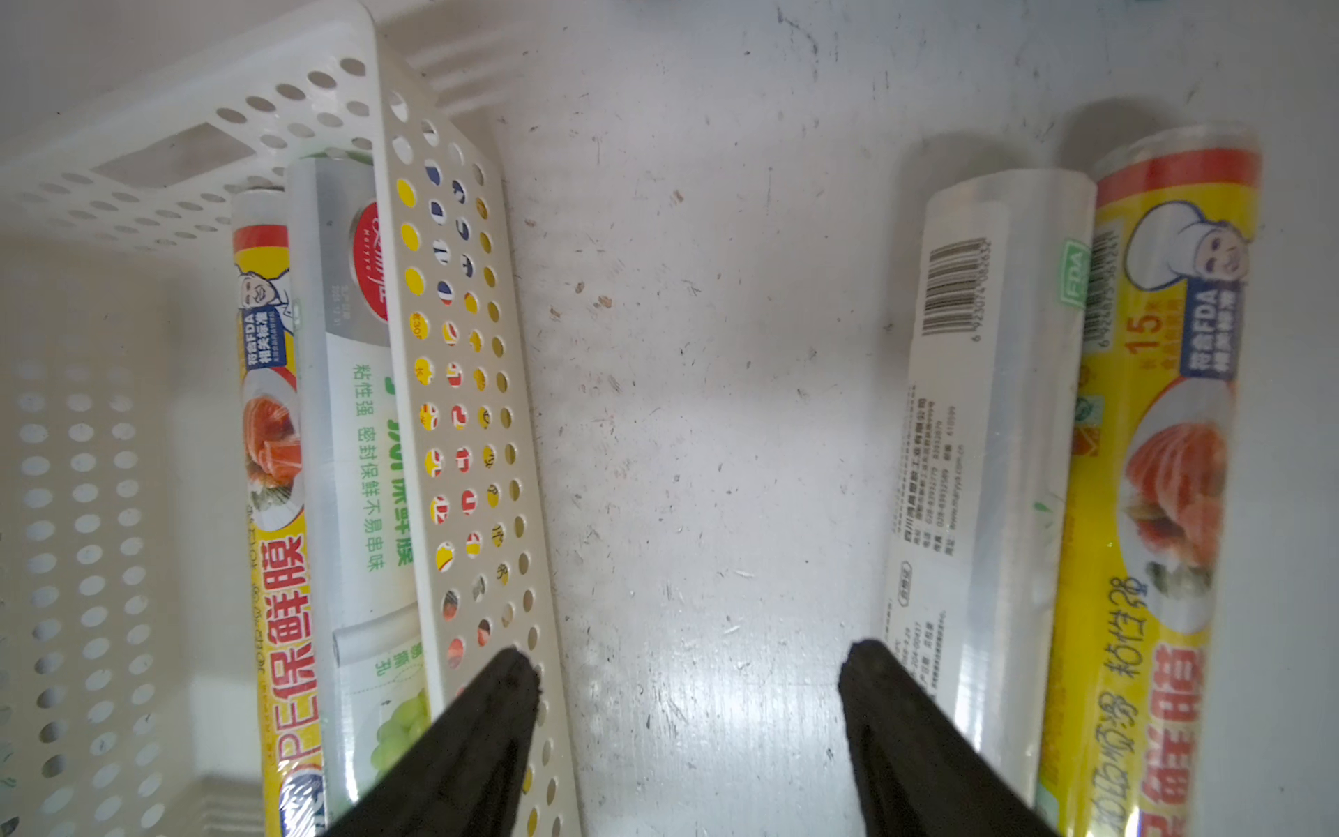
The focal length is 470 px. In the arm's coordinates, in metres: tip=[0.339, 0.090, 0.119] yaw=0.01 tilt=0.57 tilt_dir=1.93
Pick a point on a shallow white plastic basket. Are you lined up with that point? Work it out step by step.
Shallow white plastic basket: pixel (132, 789)
Where the gripper would land: (733, 556)
Error right in the picture ≈ -0.310 m
Error up in the picture ≈ -0.126 m
Picture right, in the arm's axes = (cos(yaw), sin(yaw)) = (cos(0.01), sin(0.01)) = (1.000, 0.010)
Picture up, in the arm's axes = (-sin(yaw), cos(yaw)) = (-0.010, 1.000)
Move = error right × picture right + error up × picture up = -0.310 × (1.000, 0.010) + (-0.126) × (-0.010, 1.000) = (-0.309, -0.129) m
Goal = tip + move = (0.339, 0.090) + (-0.309, -0.129) = (0.030, -0.039) m
Distance to move = √((-0.309)² + (-0.129)²) = 0.335 m
Lined up (within 0.02 m)? 0.335 ≥ 0.02, so no
